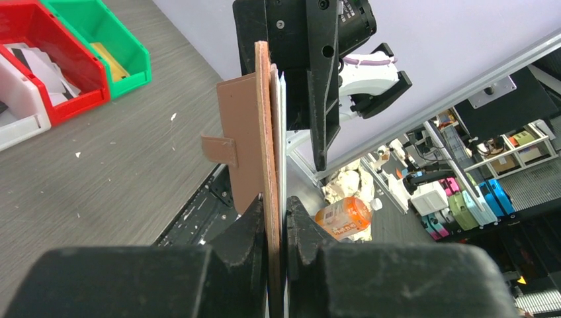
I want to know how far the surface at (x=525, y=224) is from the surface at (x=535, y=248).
Approx. 1.0 ft.
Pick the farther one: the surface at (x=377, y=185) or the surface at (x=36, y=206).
The surface at (x=377, y=185).
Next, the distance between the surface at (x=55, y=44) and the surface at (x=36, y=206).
Approx. 0.9 ft.
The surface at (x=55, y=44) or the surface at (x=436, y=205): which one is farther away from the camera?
The surface at (x=436, y=205).
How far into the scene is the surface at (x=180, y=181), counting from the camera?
Approx. 2.0 ft.
